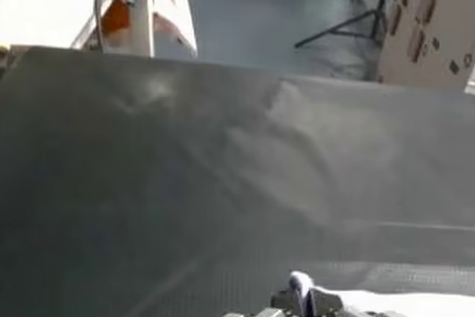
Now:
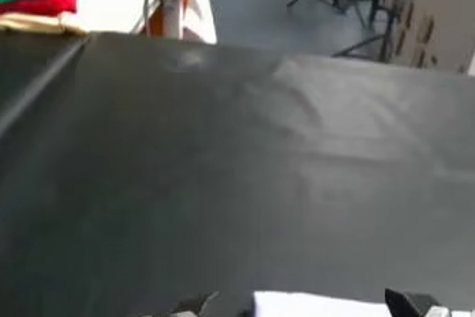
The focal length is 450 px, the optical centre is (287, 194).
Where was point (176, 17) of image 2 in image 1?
[143, 4]
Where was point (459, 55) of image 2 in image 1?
[466, 40]
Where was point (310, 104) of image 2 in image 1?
[324, 160]
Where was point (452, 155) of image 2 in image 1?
out of view
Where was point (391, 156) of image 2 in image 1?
[447, 251]
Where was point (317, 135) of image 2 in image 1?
[338, 219]
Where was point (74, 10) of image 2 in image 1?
out of view
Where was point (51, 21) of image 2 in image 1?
out of view
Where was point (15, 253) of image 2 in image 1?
out of view
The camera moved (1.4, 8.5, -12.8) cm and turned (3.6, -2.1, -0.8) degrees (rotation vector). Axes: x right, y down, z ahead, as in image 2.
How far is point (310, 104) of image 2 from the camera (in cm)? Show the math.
Match in image 1: (324, 160)
Lens distortion: small
With the camera's turn undone = (324, 160) rotated by (-3.6, 2.1, 0.8) degrees = (341, 189)
Shift in y = 189 − 104 = 85 px
Pixels from centre = 189 − 194 = -5 px
Depth = (focal length × move down − pixels from centre × move ahead) ÷ shift = (450 × 8.5 − (-5) × (-12.8)) ÷ 85 = (3825 − 64) ÷ 85 = 3761 ÷ 85 = 44.2 cm
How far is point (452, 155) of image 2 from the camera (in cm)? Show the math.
Match in image 1: out of view, so can't triangulate
Depth by eye ≈ 40.1 cm
